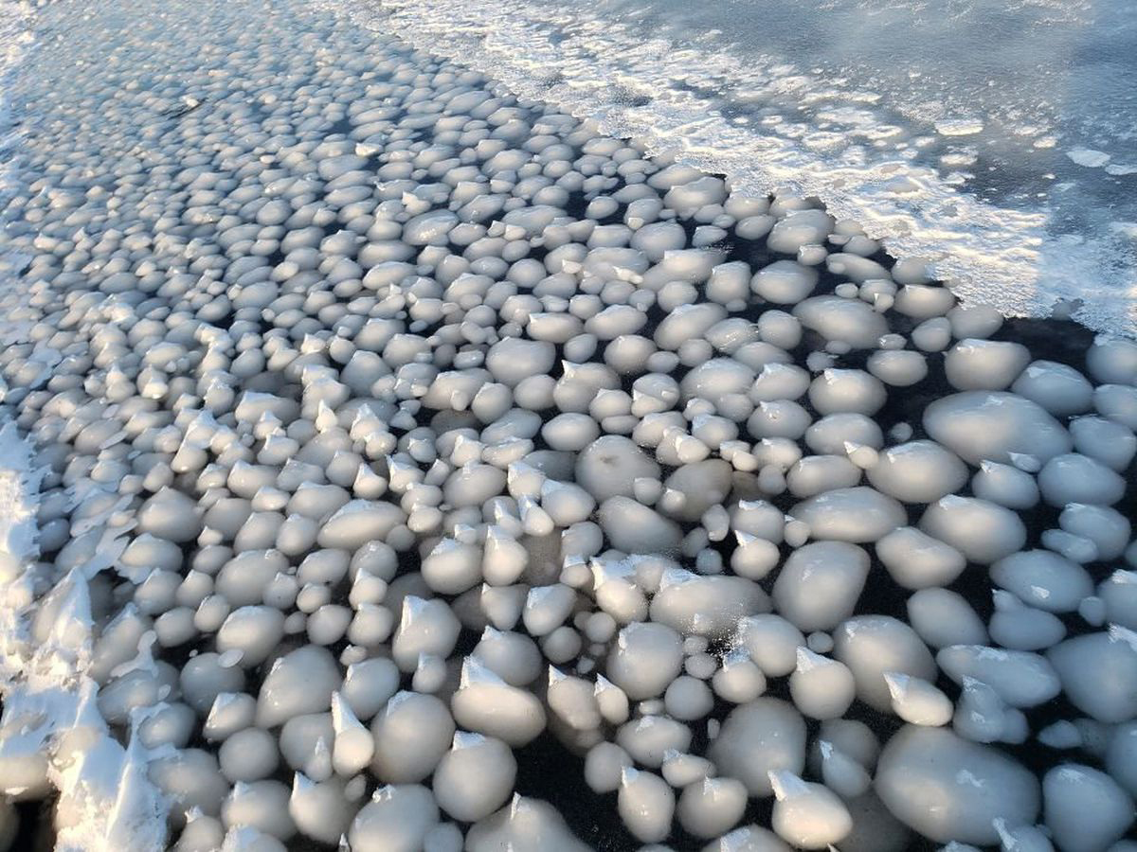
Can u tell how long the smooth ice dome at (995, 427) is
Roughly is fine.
0.4 meters
